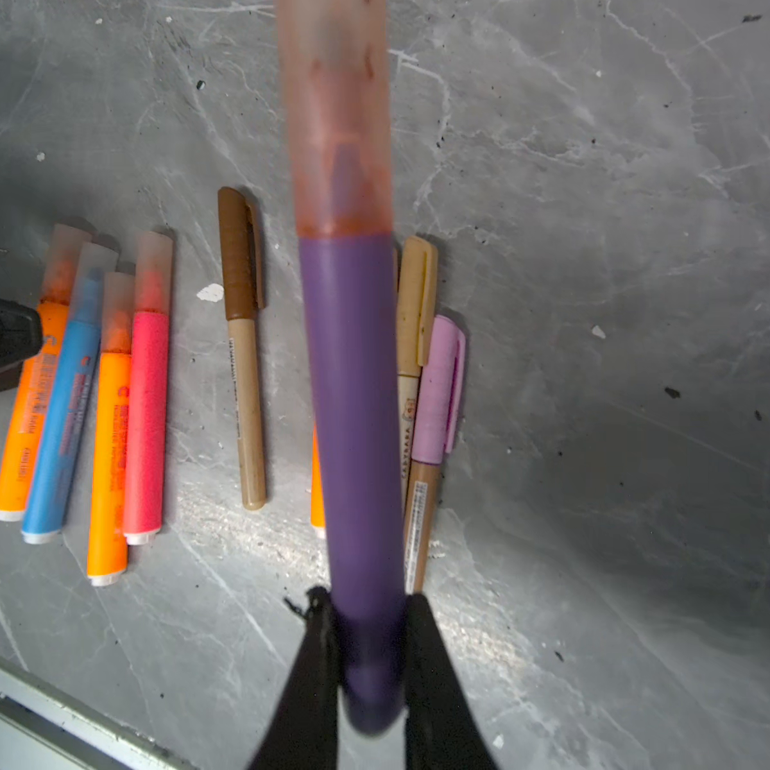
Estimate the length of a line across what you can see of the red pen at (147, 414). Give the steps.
Physical span ≈ 13.6 cm
Opposite edges: (141, 543), (156, 233)
Span in the image = √((156 - 141)² + (543 - 233)²) = 310 px
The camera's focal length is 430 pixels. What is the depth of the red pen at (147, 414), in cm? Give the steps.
Depth = focal length × physical span / span in the image = 430 × 13.6 / 310 = 18.9 cm
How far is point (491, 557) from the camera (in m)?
0.183
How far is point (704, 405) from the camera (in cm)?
17.7
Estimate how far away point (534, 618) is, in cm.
18.0
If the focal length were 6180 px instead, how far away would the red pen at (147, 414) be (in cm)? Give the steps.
Depth = focal length × physical span / span in the image = 6180 × 13.6 / 310 = 271.1 cm
